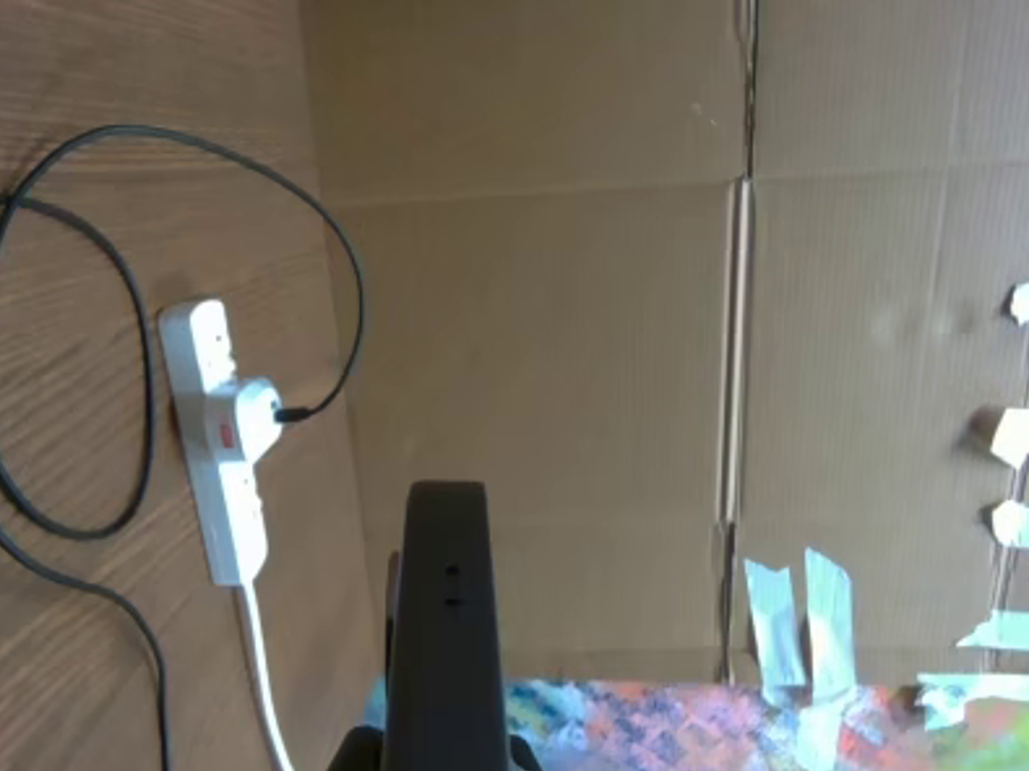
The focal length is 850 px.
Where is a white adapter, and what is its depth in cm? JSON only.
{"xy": [225, 405], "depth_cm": 56.4}
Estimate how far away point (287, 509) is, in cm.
79.0
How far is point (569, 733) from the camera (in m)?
1.14
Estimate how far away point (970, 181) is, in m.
0.83
